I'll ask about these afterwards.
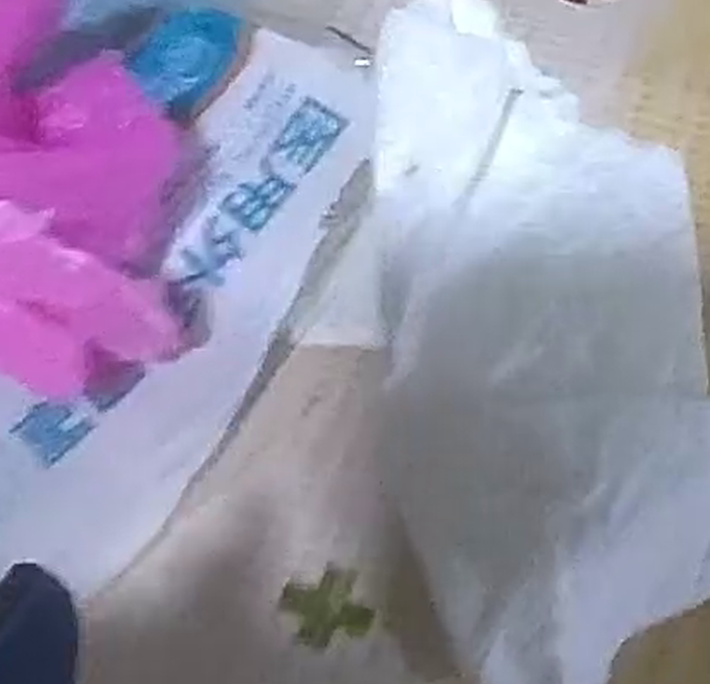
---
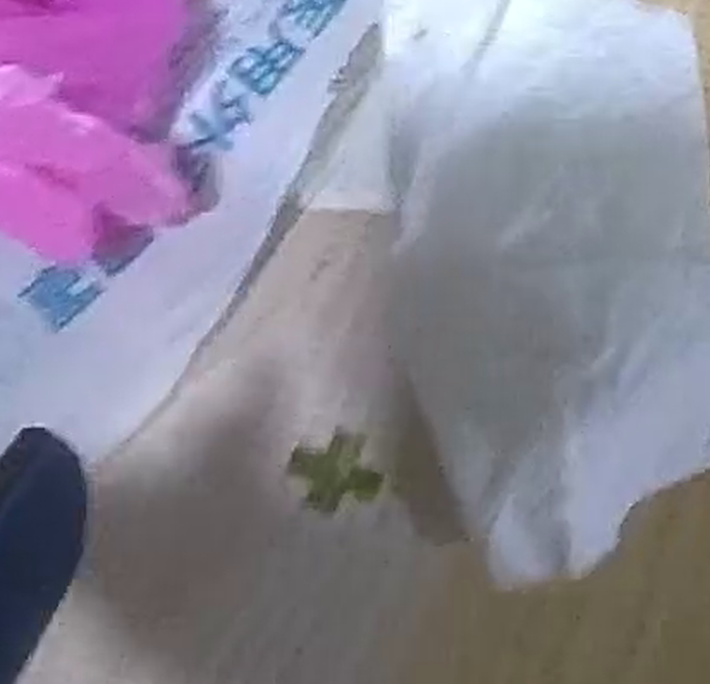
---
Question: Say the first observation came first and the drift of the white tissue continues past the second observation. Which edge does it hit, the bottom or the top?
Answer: The top

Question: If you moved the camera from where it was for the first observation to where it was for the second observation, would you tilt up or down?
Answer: Down

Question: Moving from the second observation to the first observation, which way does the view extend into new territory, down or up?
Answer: Up

